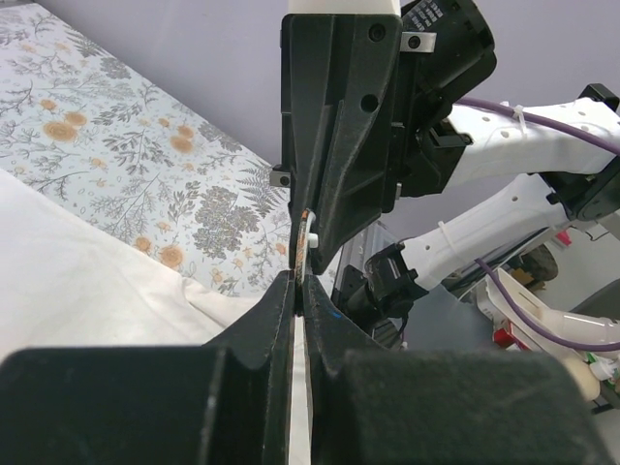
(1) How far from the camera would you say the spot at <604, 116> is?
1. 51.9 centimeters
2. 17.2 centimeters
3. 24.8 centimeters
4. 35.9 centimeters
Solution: 4. 35.9 centimeters
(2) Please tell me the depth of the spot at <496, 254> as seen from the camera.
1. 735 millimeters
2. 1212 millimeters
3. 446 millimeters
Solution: 1. 735 millimeters
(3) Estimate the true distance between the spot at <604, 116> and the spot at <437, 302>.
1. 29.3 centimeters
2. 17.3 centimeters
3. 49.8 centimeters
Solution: 3. 49.8 centimeters
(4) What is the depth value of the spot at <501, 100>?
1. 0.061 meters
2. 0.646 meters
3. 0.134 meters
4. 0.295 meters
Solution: 2. 0.646 meters
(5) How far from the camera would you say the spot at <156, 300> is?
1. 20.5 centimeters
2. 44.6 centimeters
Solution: 2. 44.6 centimeters
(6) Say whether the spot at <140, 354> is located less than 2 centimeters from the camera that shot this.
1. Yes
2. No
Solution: 2. No
